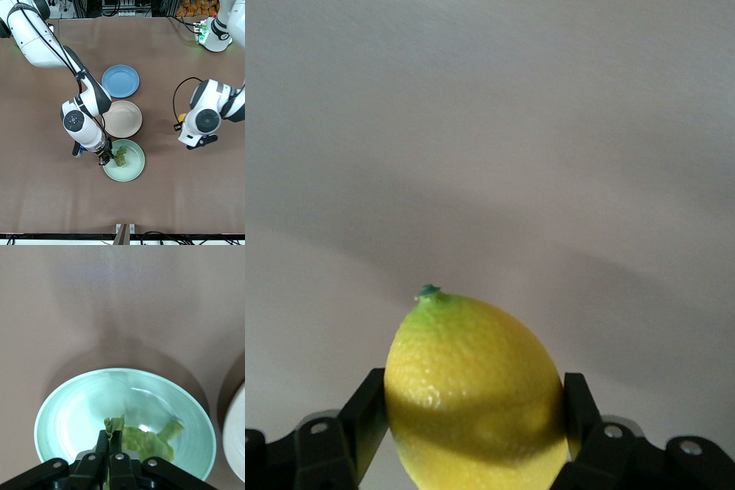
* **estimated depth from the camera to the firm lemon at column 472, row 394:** 11.5 cm.
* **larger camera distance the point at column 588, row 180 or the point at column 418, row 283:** The point at column 418, row 283.
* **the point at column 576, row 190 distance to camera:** 21.7 cm.
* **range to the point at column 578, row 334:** 25.0 cm.
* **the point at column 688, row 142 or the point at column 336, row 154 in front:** The point at column 688, row 142.
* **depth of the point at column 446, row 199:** 23.7 cm.
